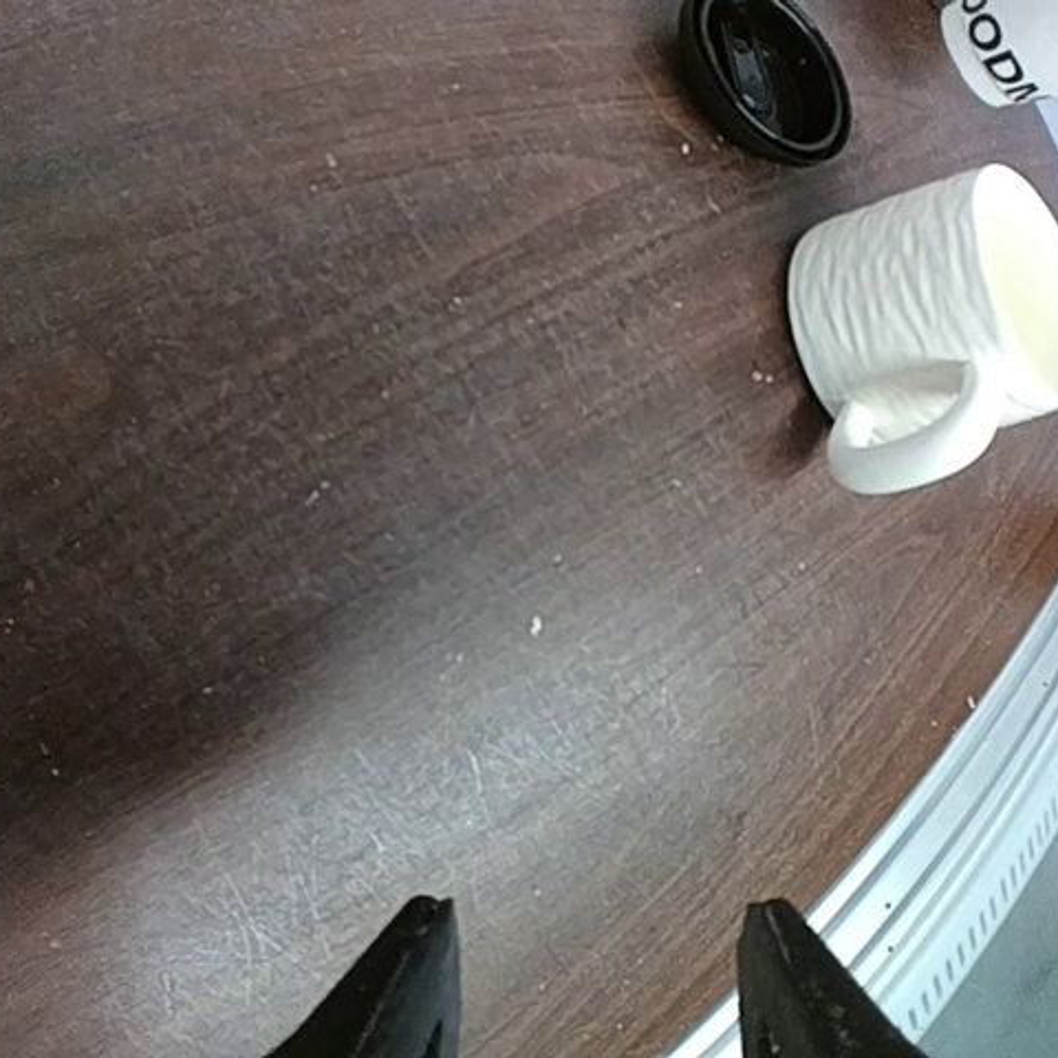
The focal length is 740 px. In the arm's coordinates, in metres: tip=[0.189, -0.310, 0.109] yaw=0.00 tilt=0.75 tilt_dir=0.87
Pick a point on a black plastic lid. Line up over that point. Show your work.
Black plastic lid: pixel (765, 78)
Spot straight below the gripper: (398, 799)
Offset right in the picture ~ 0.131 m
Offset up in the picture ~ 0.273 m
Picture right, in the arm's axes = (cos(yaw), sin(yaw)) = (cos(0.00), sin(0.00)) = (1.000, 0.000)
Picture up, in the arm's axes = (-sin(yaw), cos(yaw)) = (0.000, 1.000)
Move = offset right * picture right + offset up * picture up = 0.131 * (1.000, 0.000) + 0.273 * (0.000, 1.000) = (0.131, 0.273) m
Target = tip + move = (0.189, -0.310) + (0.131, 0.273) = (0.320, -0.037) m
Length of the move = sqrt(0.131**2 + 0.273**2) = 0.303 m
Already lined up (within 0.02 m)? 0.303 >= 0.02, so no
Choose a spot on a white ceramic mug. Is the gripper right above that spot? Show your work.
White ceramic mug: pixel (937, 303)
Spot straight below the gripper: (398, 799)
Offset right in the picture ~ 0.142 m
Offset up in the picture ~ 0.146 m
Picture right, in the arm's axes = (cos(yaw), sin(yaw)) = (cos(0.00), sin(0.00)) = (1.000, 0.000)
Picture up, in the arm's axes = (-sin(yaw), cos(yaw)) = (0.000, 1.000)
Move = offset right * picture right + offset up * picture up = 0.142 * (1.000, 0.000) + 0.146 * (0.000, 1.000) = (0.142, 0.146) m
Target = tip + move = (0.189, -0.310) + (0.142, 0.146) = (0.331, -0.164) m
Length of the move = sqrt(0.142**2 + 0.146**2) = 0.204 m
Lined up (within 0.02 m)? 0.204 >= 0.02, so no
